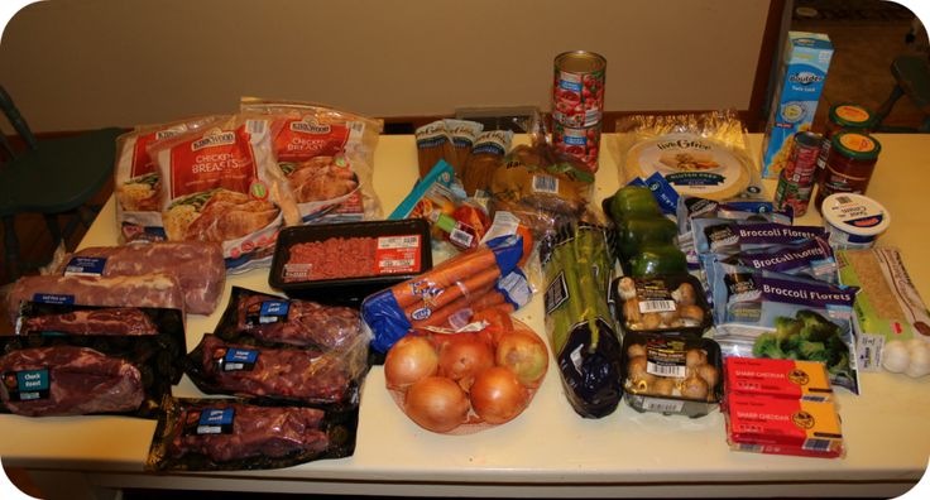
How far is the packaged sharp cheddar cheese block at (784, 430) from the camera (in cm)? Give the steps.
Edges: (725, 422), (843, 431)
True size ≈ 16.5 cm
Size in pixels = √((843 - 725)² + (431 - 422)²) = 118 px
Focal length ≈ 620 px
Distance from the camera = focal length · true size / size in pixels = 620 · 16.5 / 118 = 86.7 cm
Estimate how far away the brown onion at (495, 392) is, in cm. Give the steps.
Edges: (469, 394), (529, 395)
True size ≈ 8.6 cm
Size in pixels = √((529 - 469)² + (395 - 394)²) = 60 px
Distance from the camera = focal length · true size / size in pixels = 620 · 8.6 / 60 = 88.9 cm
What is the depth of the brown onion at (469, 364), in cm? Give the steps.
Edges: (439, 374), (479, 335)
True size ≈ 8.4 cm
Size in pixels = √((479 - 439)² + (374 - 335)²) = 56 px
Distance from the camera = focal length · true size / size in pixels = 620 · 8.4 / 56 = 93.0 cm
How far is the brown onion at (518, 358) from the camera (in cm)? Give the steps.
Edges: (498, 336), (547, 372)
True size ≈ 9.0 cm
Size in pixels = √((547 - 498)² + (372 - 336)²) = 61 px
Distance from the camera = focal length · true size / size in pixels = 620 · 9.0 / 61 = 91.5 cm
